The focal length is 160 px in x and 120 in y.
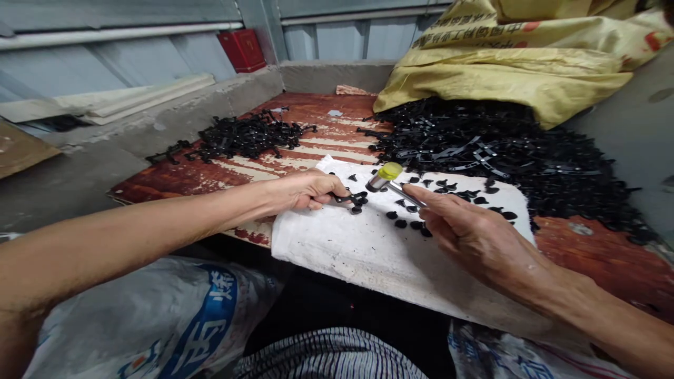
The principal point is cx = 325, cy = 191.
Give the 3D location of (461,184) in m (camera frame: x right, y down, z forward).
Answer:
(0.236, -0.015, 0.284)

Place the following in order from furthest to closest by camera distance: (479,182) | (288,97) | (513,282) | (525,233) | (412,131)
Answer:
(288,97)
(412,131)
(479,182)
(525,233)
(513,282)

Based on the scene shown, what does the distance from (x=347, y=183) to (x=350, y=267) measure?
0.579ft

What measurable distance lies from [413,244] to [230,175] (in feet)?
1.283

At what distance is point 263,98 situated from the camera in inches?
26.72

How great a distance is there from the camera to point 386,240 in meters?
0.225

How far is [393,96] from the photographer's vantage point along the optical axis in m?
0.469

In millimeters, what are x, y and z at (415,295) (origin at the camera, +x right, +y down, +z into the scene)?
(105, 162, 192)

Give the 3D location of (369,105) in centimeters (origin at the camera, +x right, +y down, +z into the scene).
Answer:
(16.0, -41.3, 60.0)

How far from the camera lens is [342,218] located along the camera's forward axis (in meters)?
0.253

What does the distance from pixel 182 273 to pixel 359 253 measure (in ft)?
1.295

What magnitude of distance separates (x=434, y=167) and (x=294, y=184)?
26.9cm

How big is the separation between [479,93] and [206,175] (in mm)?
623

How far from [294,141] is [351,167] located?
19.2cm

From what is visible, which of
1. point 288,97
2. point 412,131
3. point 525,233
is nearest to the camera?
point 525,233

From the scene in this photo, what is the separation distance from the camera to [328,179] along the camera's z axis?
7.80 inches

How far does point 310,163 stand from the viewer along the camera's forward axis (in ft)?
1.255

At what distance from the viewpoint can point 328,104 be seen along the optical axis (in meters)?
0.627

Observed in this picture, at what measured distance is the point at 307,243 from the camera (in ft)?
0.770

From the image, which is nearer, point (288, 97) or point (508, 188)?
point (508, 188)

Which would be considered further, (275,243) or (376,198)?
(376,198)

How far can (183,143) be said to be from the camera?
0.476 m

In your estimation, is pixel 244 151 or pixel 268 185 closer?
pixel 268 185
